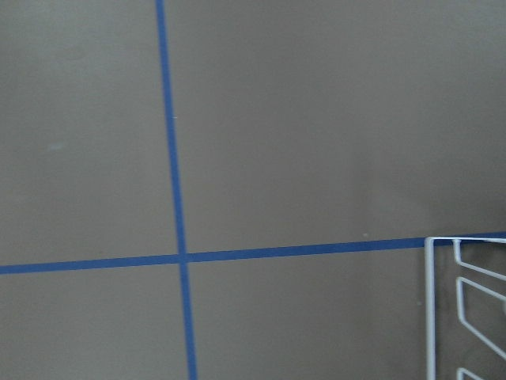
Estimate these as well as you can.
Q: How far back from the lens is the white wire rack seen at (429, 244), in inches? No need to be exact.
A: 15 inches
